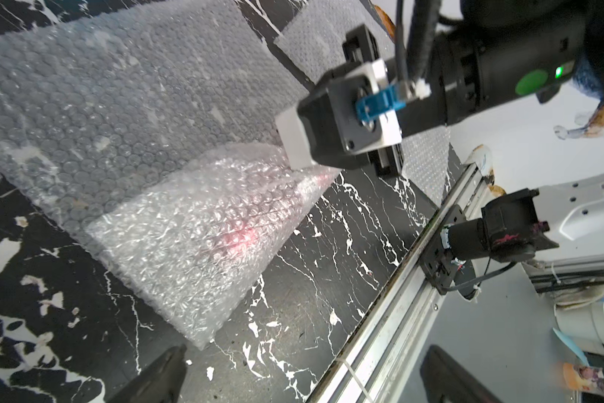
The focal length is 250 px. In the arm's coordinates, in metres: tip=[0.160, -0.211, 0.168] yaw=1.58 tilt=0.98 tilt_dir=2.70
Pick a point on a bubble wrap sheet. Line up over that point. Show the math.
Bubble wrap sheet: pixel (118, 110)
Spot straight below the gripper: (207, 339)
Gap right in the image ~ -0.104 m
Gap up in the image ~ 0.181 m
Image right, in the arm's axes = (cos(yaw), sin(yaw)) = (cos(1.58), sin(1.58)) = (-0.009, 1.000)
Image up, in the arm's axes = (-sin(yaw), cos(yaw)) = (-1.000, -0.009)
Move = gap right * image right + gap up * image up = -0.104 * (-0.009, 1.000) + 0.181 * (-1.000, -0.009) = (-0.180, -0.106) m
Goal = tip + move = (0.160, -0.211) + (-0.180, -0.106) = (-0.020, -0.317) m
Length of the move = sqrt((-0.180)**2 + (-0.106)**2) = 0.209 m
Already lined up (within 0.02 m)? 0.209 >= 0.02, so no
